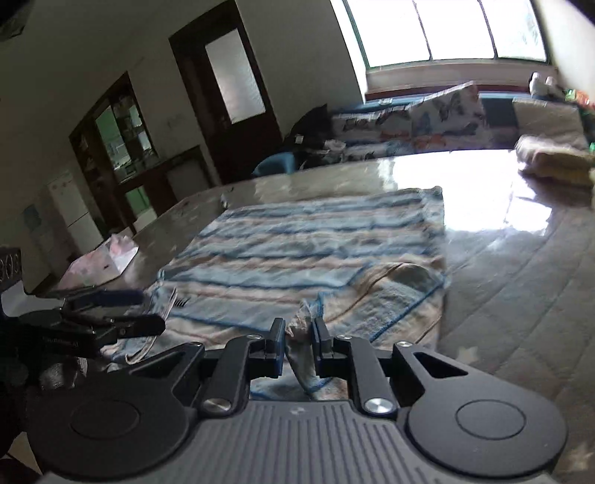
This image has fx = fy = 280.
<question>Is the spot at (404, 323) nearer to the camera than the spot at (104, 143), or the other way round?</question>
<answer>The spot at (404, 323).</answer>
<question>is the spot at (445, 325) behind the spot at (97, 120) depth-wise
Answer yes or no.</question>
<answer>No.</answer>
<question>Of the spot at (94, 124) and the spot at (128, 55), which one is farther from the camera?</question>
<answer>The spot at (94, 124).</answer>
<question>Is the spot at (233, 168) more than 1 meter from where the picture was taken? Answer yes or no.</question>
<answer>Yes.</answer>
